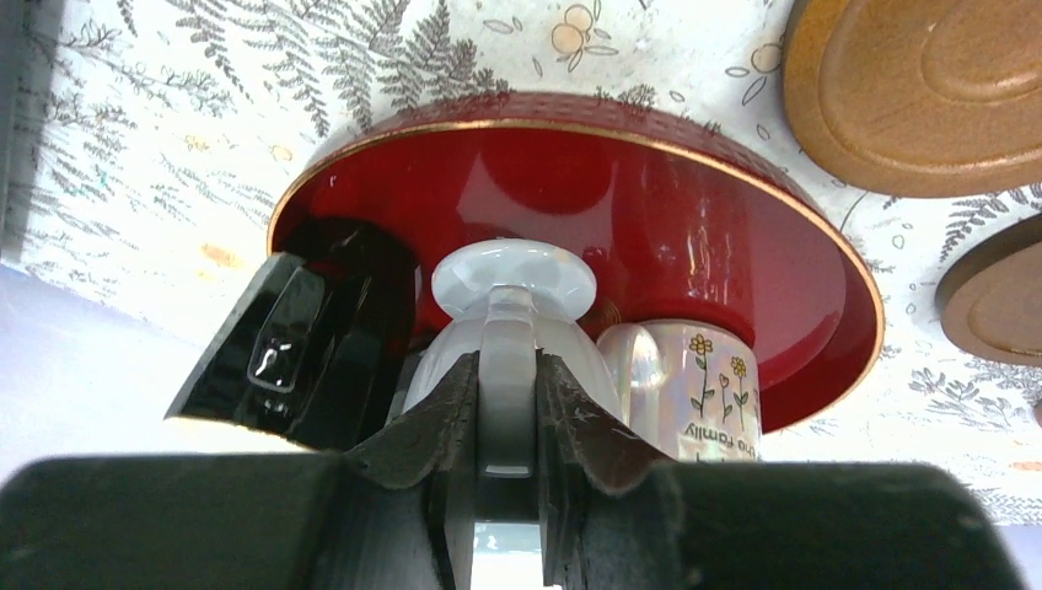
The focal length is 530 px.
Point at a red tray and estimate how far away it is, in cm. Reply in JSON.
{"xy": [591, 127], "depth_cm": 15.8}
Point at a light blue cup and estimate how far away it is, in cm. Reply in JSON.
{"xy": [514, 277], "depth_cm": 19.4}
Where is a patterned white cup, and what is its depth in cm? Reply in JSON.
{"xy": [688, 387], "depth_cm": 25.5}
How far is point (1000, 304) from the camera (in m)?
0.215
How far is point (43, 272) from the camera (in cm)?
39.0
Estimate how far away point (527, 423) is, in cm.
11.8
